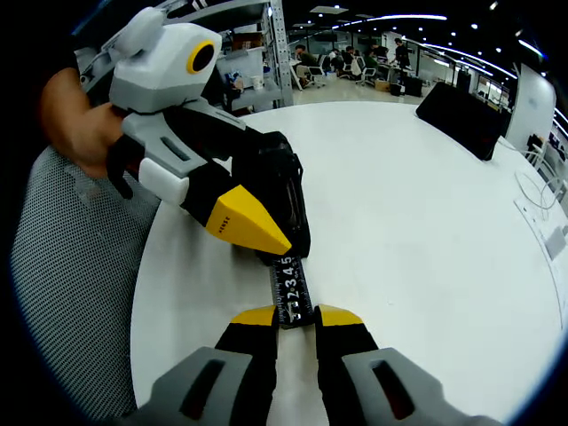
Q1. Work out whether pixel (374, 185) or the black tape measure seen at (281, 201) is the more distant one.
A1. Pixel (374, 185).

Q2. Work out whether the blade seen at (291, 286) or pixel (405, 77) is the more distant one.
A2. Pixel (405, 77).

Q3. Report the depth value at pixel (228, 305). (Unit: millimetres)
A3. Around 132mm.

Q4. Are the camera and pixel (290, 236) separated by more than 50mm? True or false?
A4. True.

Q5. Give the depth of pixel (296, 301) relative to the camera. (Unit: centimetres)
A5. Around 11.3cm.

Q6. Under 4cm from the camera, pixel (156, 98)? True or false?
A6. False.

